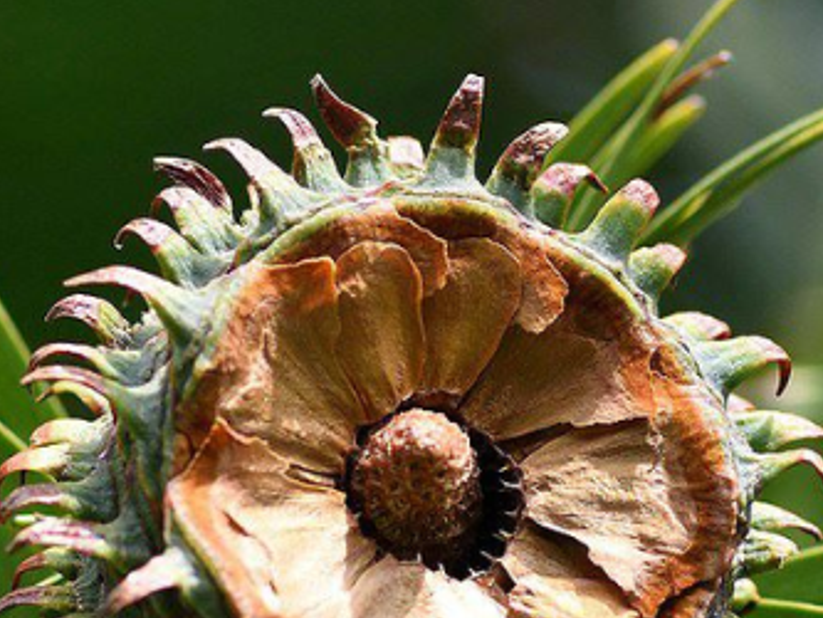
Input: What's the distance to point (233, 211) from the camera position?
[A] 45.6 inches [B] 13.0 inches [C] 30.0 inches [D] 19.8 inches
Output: [B]
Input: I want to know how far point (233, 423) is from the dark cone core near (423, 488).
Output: 0.8 inches
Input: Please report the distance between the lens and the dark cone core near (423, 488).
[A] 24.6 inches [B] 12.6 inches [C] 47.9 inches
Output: [B]
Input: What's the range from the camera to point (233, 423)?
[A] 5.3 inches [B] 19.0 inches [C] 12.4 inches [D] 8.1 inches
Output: [C]
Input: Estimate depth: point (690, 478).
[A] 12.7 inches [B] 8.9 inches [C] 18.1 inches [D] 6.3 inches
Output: [A]
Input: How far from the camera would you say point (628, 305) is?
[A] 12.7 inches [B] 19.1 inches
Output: [A]
